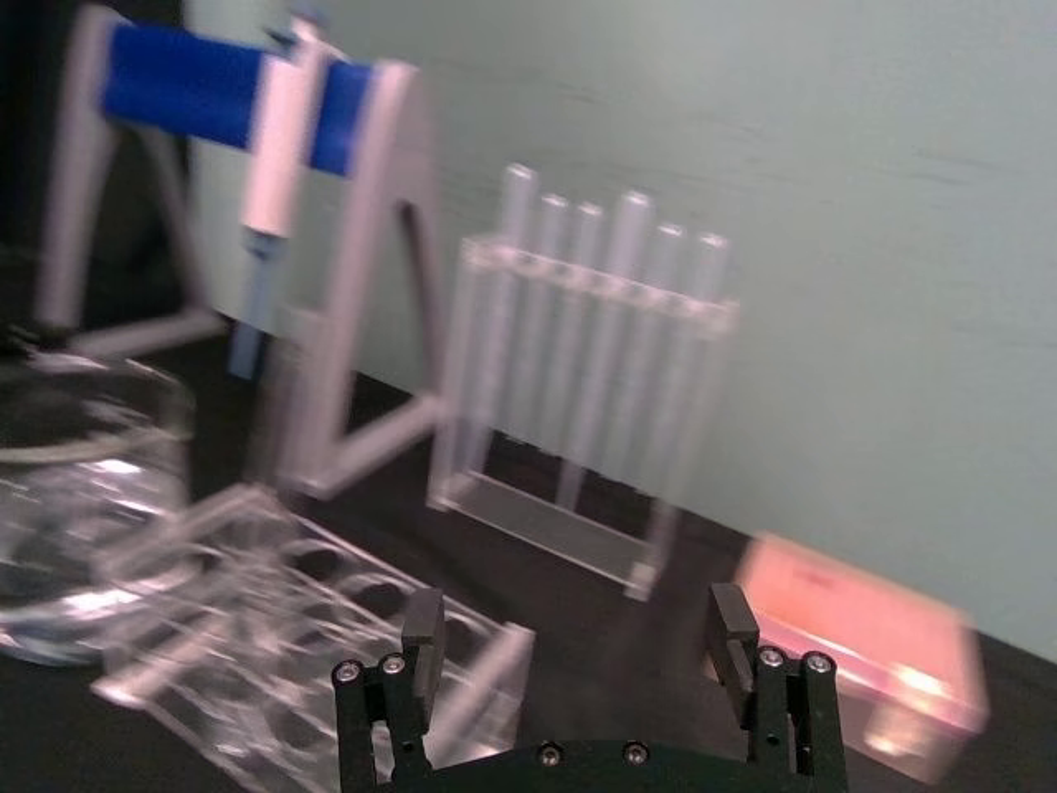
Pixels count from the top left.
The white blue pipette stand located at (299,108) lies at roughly 39.8 centimetres from the camera.
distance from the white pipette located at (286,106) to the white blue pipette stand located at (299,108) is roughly 0.8 centimetres
